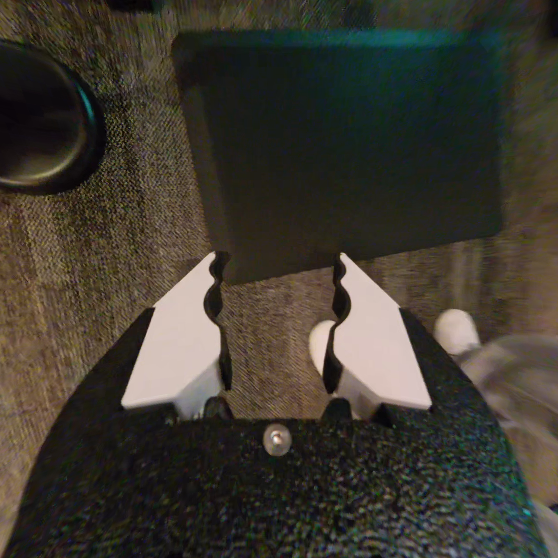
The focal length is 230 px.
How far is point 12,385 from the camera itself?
1.513ft

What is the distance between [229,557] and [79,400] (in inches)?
2.02

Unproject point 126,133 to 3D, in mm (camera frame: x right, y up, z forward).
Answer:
(-297, 283, 457)

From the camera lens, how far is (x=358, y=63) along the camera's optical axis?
0.532m

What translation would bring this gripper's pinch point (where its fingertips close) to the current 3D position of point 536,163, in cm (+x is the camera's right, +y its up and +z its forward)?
(74.0, 31.6, 51.9)

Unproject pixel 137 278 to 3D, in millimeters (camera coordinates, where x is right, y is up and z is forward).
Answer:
(-295, 2, 489)

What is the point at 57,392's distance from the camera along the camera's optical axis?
1.572ft

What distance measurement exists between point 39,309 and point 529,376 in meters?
0.975

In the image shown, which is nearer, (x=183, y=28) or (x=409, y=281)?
(x=183, y=28)

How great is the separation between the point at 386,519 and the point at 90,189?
604 mm

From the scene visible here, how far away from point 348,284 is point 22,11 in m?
0.729

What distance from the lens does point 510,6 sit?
0.599 m

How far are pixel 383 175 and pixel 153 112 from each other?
519 millimetres

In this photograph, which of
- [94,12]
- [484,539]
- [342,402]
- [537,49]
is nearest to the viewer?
[484,539]

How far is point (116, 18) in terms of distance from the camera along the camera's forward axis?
17.04 inches

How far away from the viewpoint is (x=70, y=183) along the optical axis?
17.26 inches

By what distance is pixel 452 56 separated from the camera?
57.8cm

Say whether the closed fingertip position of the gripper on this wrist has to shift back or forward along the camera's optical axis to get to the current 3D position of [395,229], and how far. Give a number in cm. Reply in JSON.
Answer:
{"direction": "forward", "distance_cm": 44.1}

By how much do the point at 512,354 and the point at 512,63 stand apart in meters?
0.750

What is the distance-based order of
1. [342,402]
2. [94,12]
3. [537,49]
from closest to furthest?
[342,402] → [94,12] → [537,49]

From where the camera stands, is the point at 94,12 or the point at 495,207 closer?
the point at 94,12

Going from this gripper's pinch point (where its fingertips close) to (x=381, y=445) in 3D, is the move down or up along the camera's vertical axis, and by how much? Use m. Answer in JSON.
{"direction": "down", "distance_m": 0.049}

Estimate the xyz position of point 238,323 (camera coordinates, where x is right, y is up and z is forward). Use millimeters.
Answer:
(-95, -103, 543)

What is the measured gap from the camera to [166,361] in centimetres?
7.1

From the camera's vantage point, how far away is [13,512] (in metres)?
0.484

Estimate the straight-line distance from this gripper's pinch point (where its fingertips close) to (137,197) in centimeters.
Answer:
45.5

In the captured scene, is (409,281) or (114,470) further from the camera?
(409,281)
